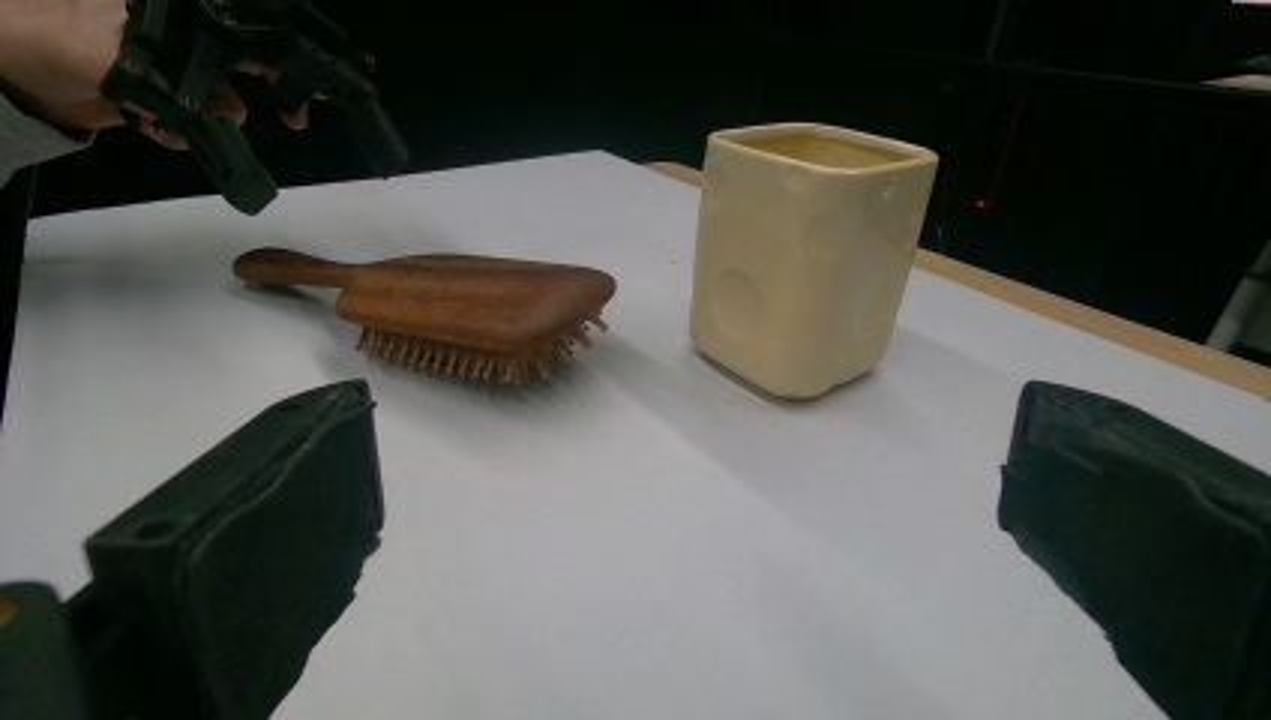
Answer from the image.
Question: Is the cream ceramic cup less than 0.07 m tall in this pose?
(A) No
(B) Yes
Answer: (A)

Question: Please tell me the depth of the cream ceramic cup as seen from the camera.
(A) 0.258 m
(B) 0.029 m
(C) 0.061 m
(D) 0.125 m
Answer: (A)

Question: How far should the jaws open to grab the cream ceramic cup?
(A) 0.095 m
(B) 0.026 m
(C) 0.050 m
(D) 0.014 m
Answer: (A)

